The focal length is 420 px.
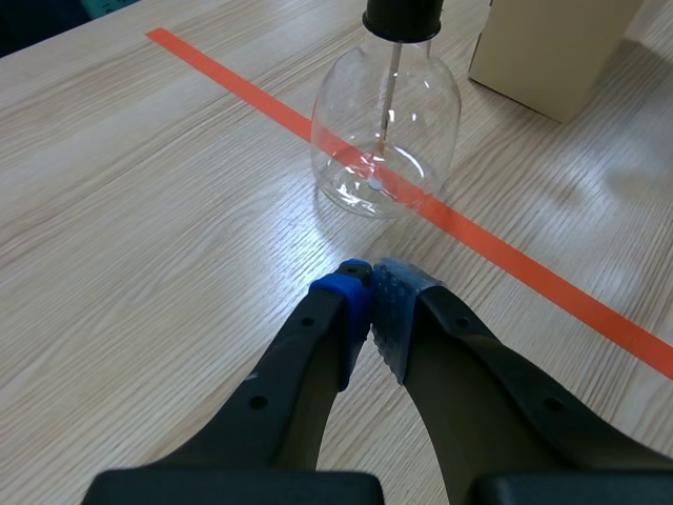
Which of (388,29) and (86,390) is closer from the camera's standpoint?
(388,29)

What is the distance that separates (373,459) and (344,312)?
13.4 cm

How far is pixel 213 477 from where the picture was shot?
0.045 metres

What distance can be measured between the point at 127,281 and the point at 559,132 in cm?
34.7

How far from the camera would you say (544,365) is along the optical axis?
0.235 metres

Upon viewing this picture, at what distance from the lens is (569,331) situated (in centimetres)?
24.5

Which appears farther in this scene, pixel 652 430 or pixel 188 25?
pixel 188 25

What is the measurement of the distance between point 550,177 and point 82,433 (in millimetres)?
346

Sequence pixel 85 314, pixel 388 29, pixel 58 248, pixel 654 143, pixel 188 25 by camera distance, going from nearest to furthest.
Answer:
pixel 388 29 → pixel 85 314 → pixel 58 248 → pixel 654 143 → pixel 188 25

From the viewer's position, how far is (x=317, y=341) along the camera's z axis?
0.282 feet

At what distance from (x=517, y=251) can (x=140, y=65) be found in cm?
36.6

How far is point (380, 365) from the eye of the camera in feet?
0.762

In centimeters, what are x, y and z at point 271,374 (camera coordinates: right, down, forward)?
(-1.2, 2.1, 7.5)

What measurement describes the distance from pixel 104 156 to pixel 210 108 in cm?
9.2

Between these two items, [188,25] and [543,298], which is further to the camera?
[188,25]

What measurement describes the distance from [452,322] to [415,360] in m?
0.020

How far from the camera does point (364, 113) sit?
22.6cm

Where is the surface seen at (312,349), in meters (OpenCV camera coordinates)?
(-0.005, 0.018, 0.083)

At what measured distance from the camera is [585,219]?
29.1 cm

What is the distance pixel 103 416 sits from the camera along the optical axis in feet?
0.707

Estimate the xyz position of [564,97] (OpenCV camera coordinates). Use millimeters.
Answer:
(181, -133, 331)

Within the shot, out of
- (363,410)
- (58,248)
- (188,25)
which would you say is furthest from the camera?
(188,25)

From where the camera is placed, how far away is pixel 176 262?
26.5 cm
